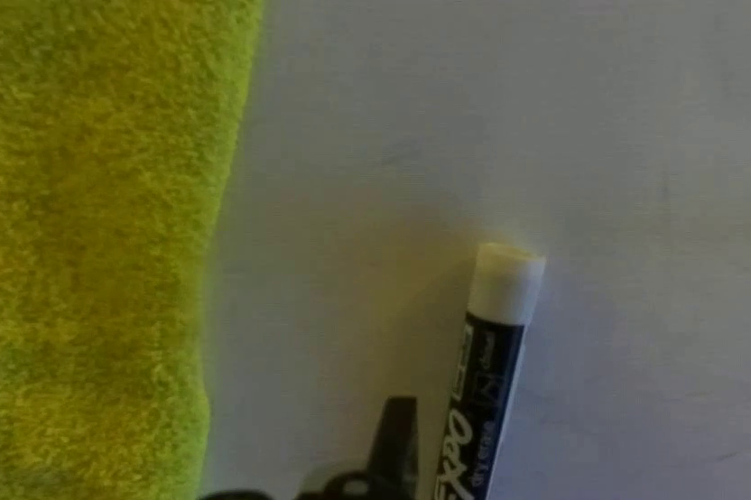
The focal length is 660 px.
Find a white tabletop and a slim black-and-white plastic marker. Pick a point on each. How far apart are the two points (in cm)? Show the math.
White tabletop: pixel (658, 317), depth ≈ 19.1 cm
Slim black-and-white plastic marker: pixel (486, 389), depth ≈ 17.6 cm
Difference across the image ≈ 5.4 cm
Depth difference = 19.1 − 17.6 = 1.5 cm
Total distance = √(difference across the image² + depth difference²) = √(5.4² + 1.5²) = 5.6 cm
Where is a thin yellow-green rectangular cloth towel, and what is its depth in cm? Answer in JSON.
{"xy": [53, 317], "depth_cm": 16.7}
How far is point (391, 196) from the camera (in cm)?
17.3
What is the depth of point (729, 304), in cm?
19.2
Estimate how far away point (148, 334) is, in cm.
16.8
